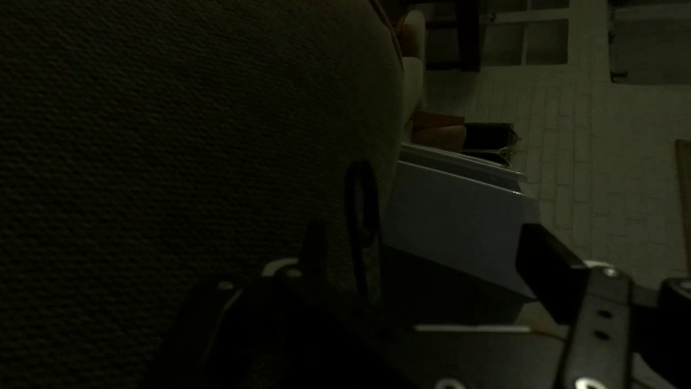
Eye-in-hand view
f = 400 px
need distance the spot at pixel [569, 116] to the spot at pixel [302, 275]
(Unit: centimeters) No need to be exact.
224 centimeters.
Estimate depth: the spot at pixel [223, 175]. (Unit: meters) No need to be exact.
0.17 meters.
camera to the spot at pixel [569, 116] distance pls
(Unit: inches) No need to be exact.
79 inches.
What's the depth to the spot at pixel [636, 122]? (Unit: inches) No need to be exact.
75 inches.
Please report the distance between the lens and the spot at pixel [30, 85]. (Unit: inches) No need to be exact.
6 inches.
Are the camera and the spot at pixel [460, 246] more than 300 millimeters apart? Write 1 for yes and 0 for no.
1
